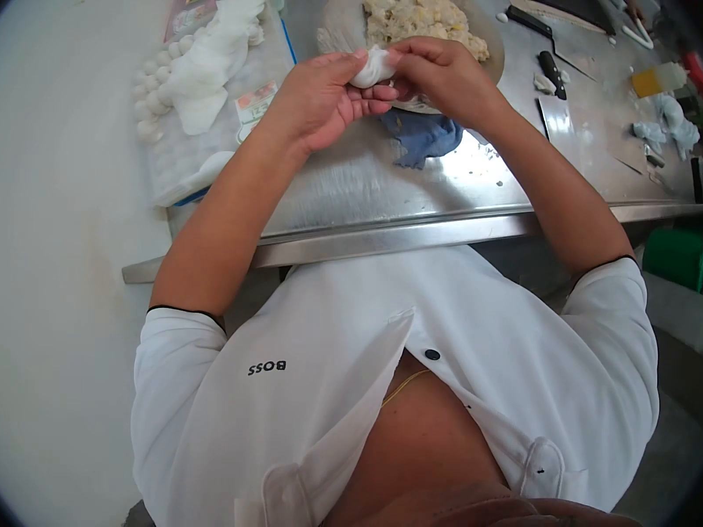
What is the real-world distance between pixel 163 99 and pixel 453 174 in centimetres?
50.9

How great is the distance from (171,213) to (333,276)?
1.333ft

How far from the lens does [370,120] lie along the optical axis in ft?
1.319

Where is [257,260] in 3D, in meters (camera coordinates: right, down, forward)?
(-0.116, -0.004, 0.320)

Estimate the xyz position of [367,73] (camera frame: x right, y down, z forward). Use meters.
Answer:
(0.018, -0.185, 0.216)

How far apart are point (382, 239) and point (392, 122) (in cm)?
23.6

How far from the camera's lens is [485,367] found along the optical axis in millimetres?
155

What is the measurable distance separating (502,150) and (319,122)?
0.185 meters

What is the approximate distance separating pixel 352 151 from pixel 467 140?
0.671 feet

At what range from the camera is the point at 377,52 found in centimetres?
20.6

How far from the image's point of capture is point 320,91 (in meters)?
0.190

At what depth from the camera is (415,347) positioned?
182 millimetres

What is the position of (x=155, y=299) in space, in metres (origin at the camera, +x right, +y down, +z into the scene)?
(-0.210, 0.041, 0.234)

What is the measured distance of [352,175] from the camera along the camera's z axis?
1.399ft

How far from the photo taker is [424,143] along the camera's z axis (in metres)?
0.400

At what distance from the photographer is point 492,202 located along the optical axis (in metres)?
0.421

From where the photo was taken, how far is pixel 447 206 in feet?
1.404
